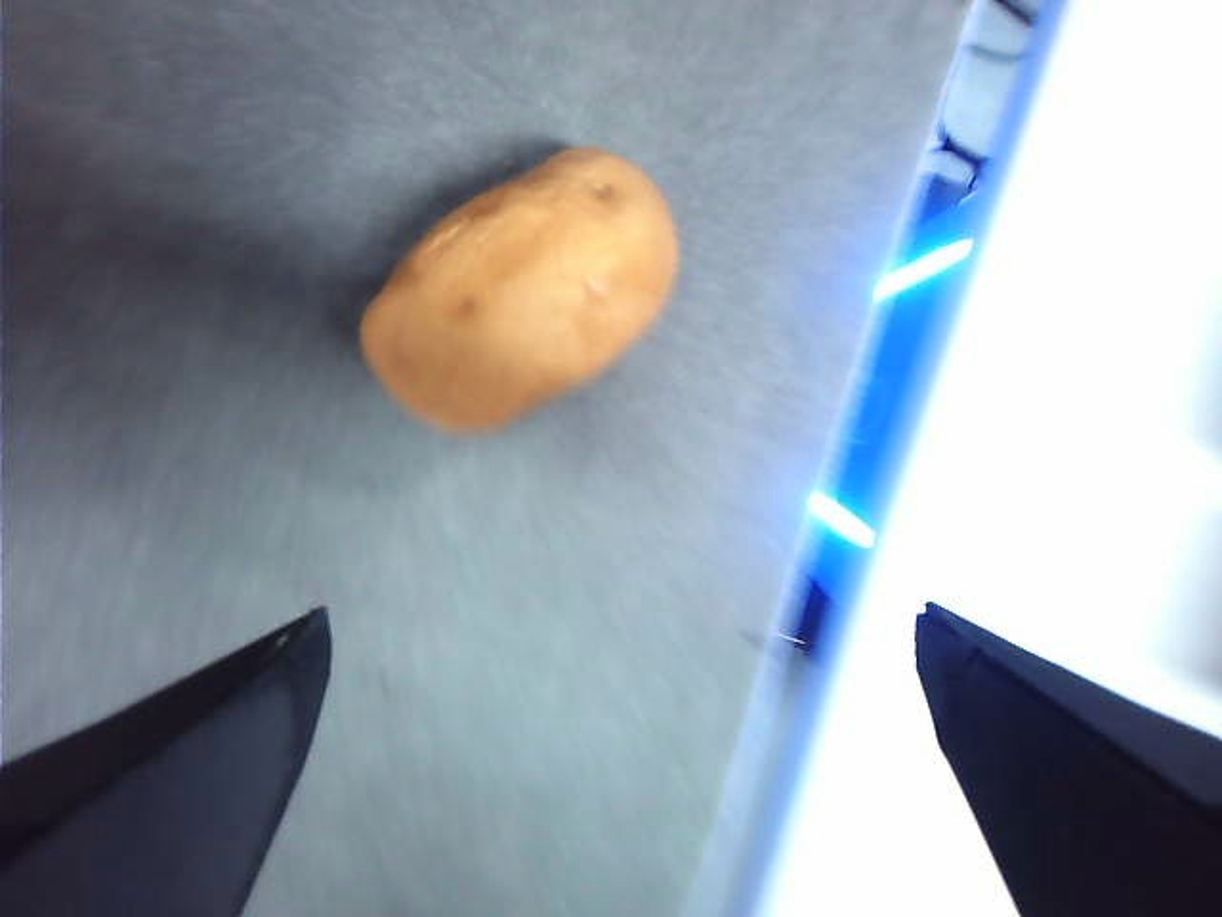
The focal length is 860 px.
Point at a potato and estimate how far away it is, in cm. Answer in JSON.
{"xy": [537, 281], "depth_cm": 22.7}
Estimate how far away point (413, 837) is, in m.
0.29
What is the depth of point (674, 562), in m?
0.29
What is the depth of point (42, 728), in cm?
28.0
